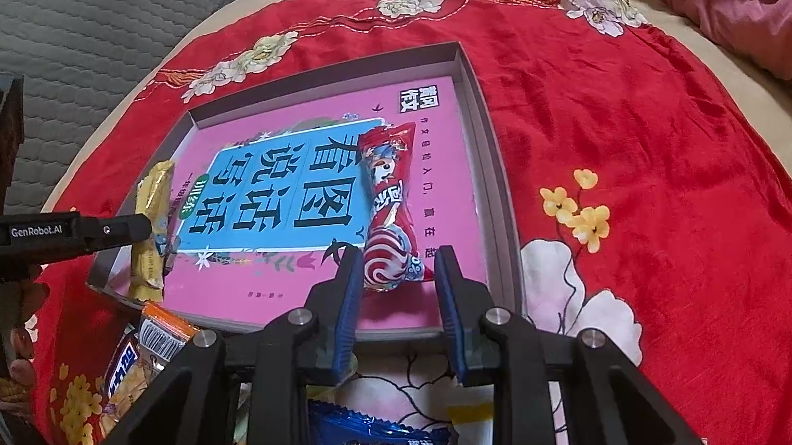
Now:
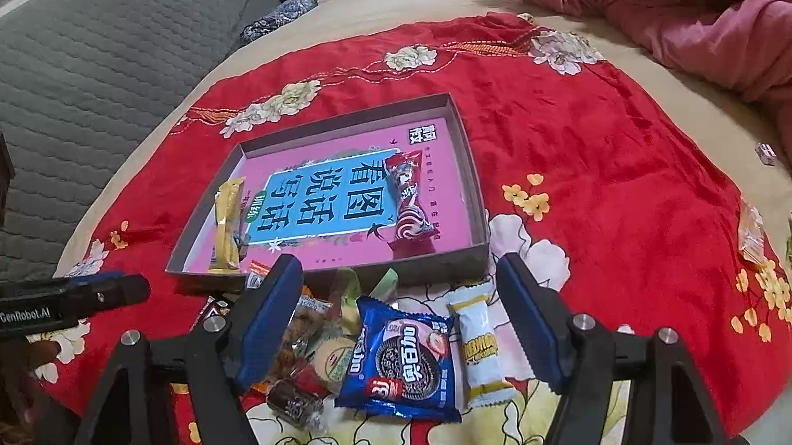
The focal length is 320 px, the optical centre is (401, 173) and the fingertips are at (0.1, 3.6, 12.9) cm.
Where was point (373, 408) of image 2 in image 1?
out of view
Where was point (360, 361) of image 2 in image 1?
out of view
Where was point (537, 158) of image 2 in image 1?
[585, 144]
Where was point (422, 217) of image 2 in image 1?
[405, 249]
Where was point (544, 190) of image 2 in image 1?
[600, 199]
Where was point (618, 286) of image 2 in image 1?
[706, 379]
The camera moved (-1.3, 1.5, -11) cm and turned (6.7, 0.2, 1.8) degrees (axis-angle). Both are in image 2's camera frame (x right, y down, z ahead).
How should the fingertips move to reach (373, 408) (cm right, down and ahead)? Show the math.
In image 1: out of view, so can't triangulate
Depth by eye ≈ 14.3 cm
Right of the camera ≈ -1.6 cm
Down from the camera ≈ 13.1 cm
Offset = (right, down, depth) - fingertips = (-1.6, 13.1, 14.3) - (0.1, 3.6, 12.9) = (-1.7, 9.5, 1.4) cm
Between the fingers? no
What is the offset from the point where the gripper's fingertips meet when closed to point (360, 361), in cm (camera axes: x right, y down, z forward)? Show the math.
In image 1: out of view, so can't triangulate
Depth by eye ≈ 15.5 cm
Right of the camera ≈ -2.3 cm
Down from the camera ≈ 10.5 cm
Offset = (right, down, depth) - fingertips = (-2.3, 10.5, 15.5) - (0.1, 3.6, 12.9) = (-2.4, 6.9, 2.6) cm
Between the fingers? no
